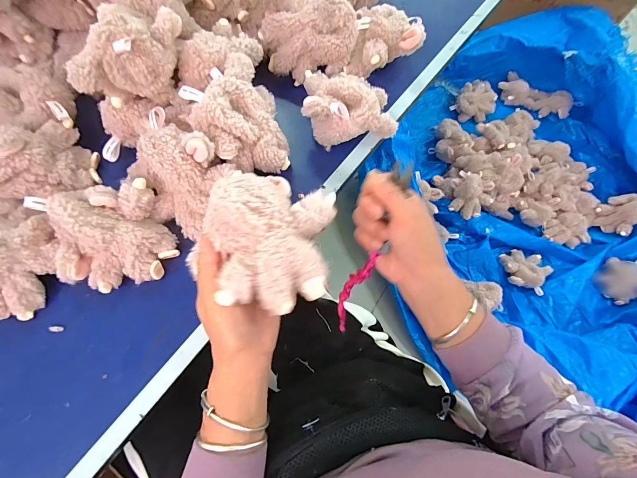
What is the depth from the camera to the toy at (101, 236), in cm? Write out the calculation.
Edge pixels: (24, 198), (179, 252)
True size across the view ~ 17.9 cm
Size in the image = sqrt((179 - 24)**2 + (252 - 198)**2) = 164 px
Focal length ~ 320 px
Distance from the camera = focal length * true size / size in the image = 320 * 17.9 / 164 = 34.9 cm
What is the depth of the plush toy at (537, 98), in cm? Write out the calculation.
Edge pixels: (498, 83), (570, 110)
True size across the view ~ 27.7 cm
Size in the image = sqrt((570 - 498)**2 + (110 - 83)**2) = 77 px
Distance from the camera = focal length * true size / size in the image = 320 * 27.7 / 77 = 115.1 cm
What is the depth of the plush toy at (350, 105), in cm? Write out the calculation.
Edge pixels: (302, 114), (389, 114)
True size across the view ~ 11.5 cm
Size in the image = 389 - 302 = 87 px
Distance from the camera = focal length * true size / size in the image = 320 * 11.5 / 87 = 42.3 cm
